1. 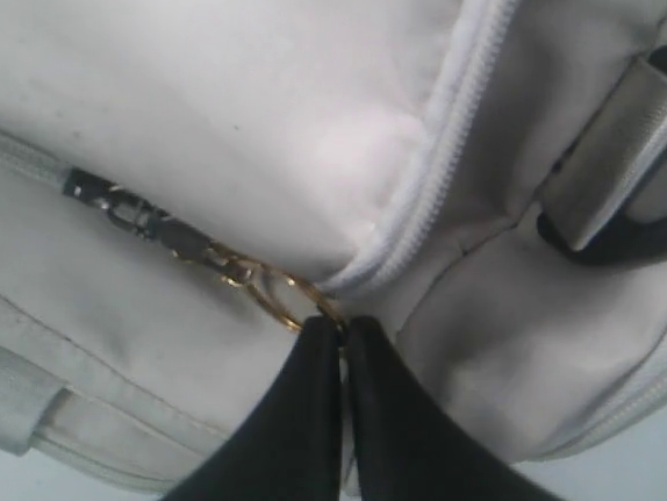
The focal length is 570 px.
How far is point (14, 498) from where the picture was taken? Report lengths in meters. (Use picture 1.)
0.287
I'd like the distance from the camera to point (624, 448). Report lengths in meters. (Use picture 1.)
0.312
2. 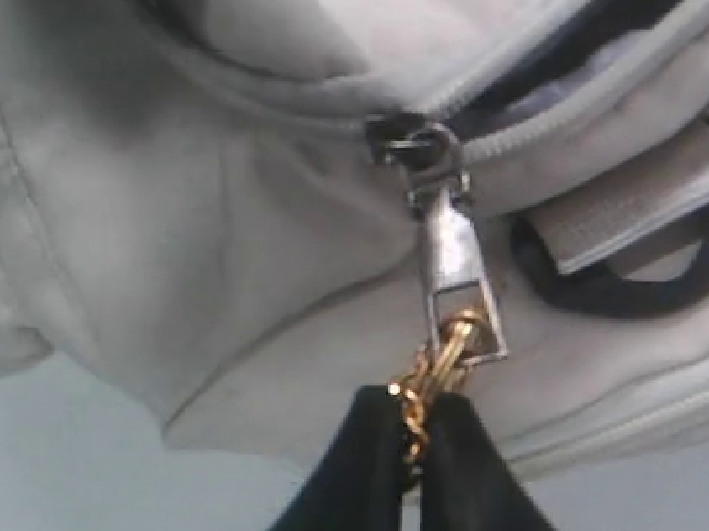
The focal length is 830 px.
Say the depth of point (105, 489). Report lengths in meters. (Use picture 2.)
0.306
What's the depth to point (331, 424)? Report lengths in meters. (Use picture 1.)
0.094
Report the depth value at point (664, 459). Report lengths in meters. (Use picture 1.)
0.315
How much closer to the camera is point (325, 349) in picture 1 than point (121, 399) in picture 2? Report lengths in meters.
0.199
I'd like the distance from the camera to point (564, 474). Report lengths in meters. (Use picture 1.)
0.310
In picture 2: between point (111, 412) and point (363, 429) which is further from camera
point (111, 412)
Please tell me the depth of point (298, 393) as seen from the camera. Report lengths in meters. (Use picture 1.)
0.091
